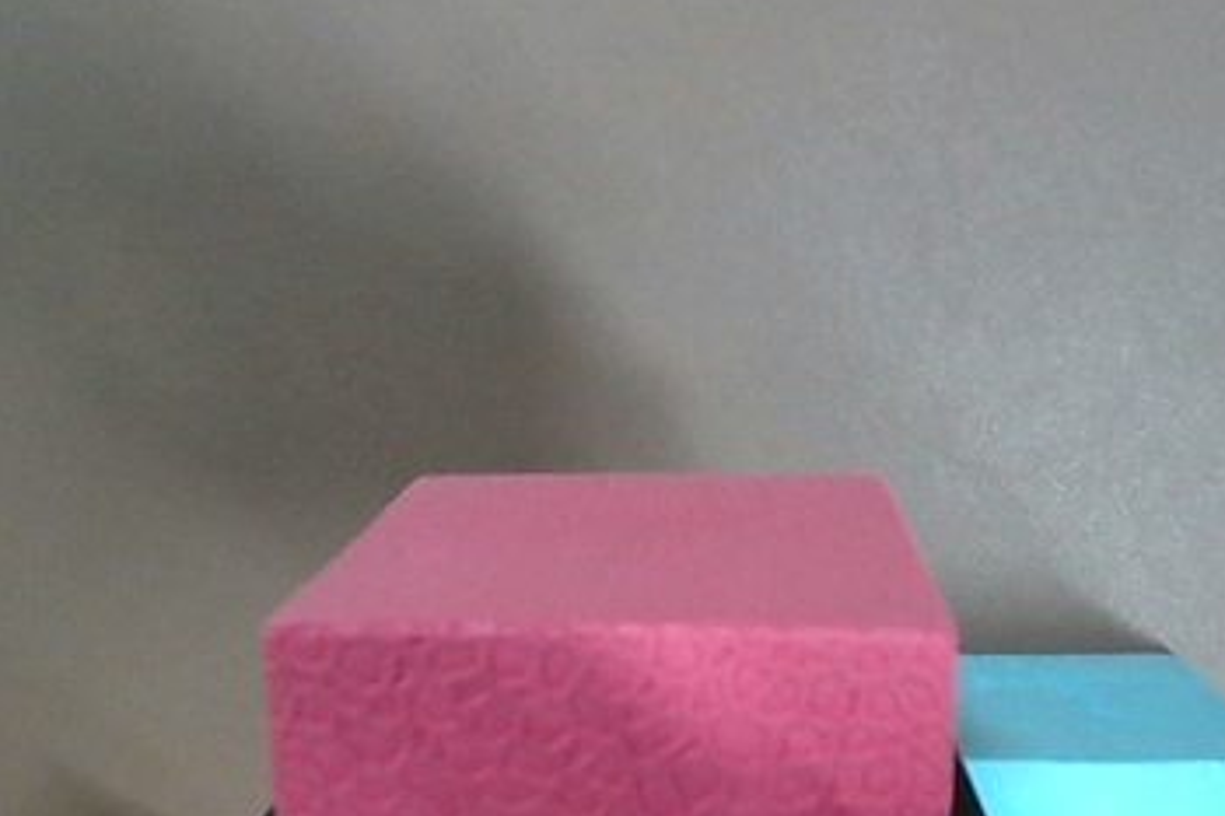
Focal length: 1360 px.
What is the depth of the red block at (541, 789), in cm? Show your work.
Actual size: about 5.7 cm
Edge pixels: (274, 789), (950, 789)
Size in pixels = 950 - 274 = 676 px
Depth = focal length * actual size / size in pixels = 1360 * 5.7 / 676 = 11.5 cm
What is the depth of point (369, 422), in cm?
27.5
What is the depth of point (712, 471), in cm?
27.8
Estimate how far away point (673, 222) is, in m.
0.276
